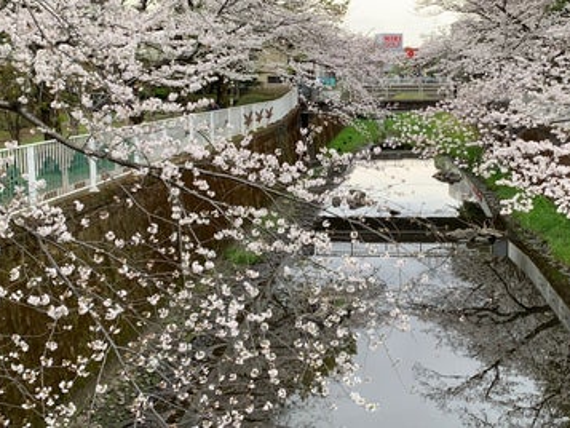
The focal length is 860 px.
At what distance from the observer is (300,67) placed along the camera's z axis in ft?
110

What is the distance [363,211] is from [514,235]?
599 cm

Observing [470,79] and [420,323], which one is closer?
[420,323]

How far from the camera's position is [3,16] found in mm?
7597

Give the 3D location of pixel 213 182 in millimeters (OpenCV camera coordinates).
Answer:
(-1516, -664, 18532)

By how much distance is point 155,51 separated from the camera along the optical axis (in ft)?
72.5

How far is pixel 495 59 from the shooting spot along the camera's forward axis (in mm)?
26616

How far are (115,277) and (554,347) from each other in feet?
23.6

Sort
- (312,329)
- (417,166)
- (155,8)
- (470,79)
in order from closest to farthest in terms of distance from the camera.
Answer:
1. (312,329)
2. (155,8)
3. (470,79)
4. (417,166)

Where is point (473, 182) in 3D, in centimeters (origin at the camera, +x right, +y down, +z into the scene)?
(719, -119, 3237)

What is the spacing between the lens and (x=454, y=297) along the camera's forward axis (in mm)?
17312

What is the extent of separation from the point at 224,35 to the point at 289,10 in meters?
8.21

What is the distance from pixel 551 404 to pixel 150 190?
23.8 ft

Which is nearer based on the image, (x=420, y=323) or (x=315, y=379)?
(x=315, y=379)

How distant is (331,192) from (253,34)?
18.5 metres

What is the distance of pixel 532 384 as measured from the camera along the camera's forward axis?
12.6m

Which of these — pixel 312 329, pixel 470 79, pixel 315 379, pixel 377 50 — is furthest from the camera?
pixel 377 50

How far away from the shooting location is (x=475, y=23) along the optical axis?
31.5 m

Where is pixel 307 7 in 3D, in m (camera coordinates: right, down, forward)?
(0.80, -7.31, 30.44)

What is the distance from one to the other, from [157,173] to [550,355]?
10.6 metres

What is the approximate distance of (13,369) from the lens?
26.3 feet

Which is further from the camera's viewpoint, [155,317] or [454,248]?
[454,248]

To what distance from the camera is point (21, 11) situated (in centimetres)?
810
